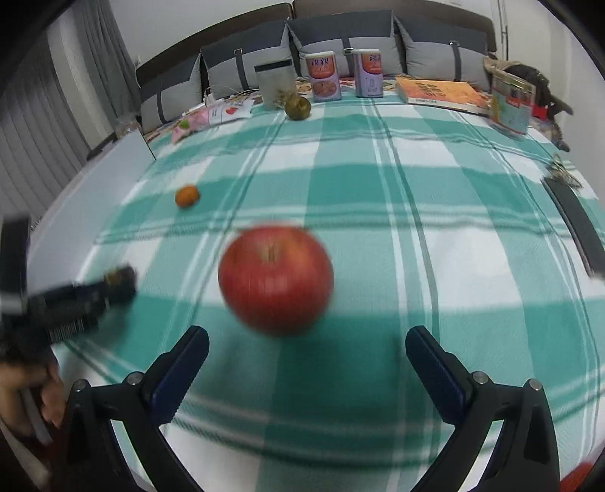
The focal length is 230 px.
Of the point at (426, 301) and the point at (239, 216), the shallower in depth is the point at (426, 301).
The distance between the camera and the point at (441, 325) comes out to 12.6 cm.
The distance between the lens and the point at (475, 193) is 18.7 cm.
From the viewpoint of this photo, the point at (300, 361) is 13.3 cm away.
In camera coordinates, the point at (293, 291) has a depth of 11.1 cm.
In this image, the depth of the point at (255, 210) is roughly 22.7 cm.
